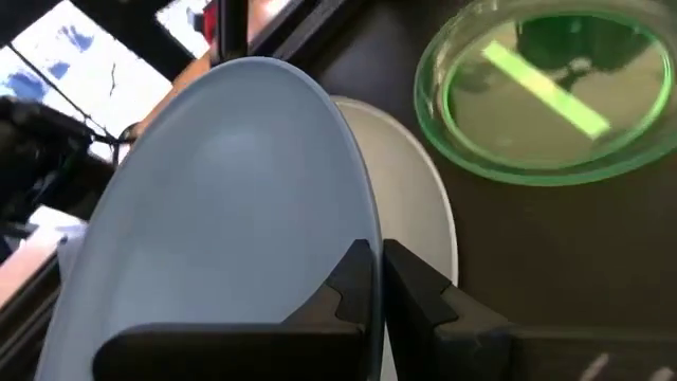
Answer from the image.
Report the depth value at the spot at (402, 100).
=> 10.0 in
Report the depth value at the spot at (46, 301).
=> 12.7 in
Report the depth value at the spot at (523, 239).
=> 7.0 in
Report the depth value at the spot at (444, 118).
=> 8.8 in
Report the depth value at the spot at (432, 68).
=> 9.5 in
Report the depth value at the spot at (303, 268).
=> 5.5 in
